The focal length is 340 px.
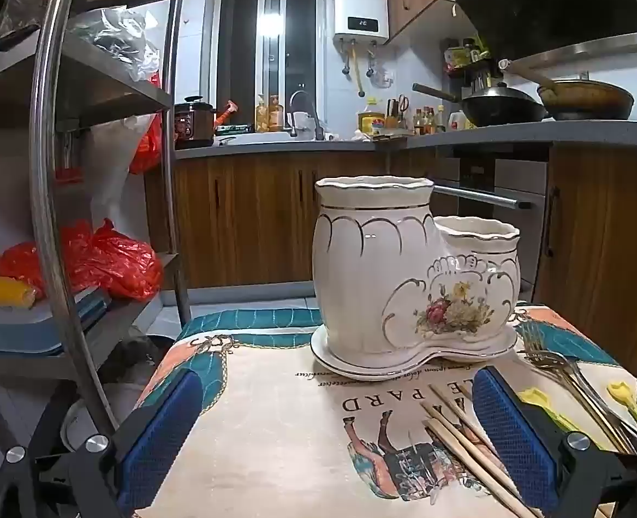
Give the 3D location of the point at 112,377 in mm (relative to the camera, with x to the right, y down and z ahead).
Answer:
(-569, 312, 752)

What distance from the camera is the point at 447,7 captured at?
1223mm

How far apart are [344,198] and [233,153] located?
142.2 cm

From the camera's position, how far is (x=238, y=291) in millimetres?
1676

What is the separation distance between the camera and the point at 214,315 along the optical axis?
0.333 m

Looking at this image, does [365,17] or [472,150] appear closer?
[472,150]

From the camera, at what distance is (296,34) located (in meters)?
1.984

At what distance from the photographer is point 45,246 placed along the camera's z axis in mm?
306

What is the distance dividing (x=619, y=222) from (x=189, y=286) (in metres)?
1.718

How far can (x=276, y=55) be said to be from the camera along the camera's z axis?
2.008m

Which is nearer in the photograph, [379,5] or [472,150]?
[472,150]

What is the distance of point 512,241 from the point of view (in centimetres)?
22.4

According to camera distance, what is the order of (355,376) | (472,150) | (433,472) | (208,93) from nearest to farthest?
(433,472), (355,376), (472,150), (208,93)

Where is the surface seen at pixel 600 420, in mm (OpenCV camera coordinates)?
(208, 116, 161)

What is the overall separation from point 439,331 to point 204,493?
0.655 ft

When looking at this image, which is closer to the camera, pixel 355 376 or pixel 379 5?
pixel 355 376

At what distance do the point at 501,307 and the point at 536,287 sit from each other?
559 millimetres

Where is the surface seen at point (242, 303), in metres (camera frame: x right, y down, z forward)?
(-0.393, 0.226, 1.688)

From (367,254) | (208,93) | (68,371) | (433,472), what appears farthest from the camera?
(208,93)

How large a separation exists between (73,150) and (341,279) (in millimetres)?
1001

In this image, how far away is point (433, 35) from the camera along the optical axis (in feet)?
5.267

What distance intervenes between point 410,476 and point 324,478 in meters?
0.049

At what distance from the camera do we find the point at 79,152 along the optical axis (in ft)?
2.658
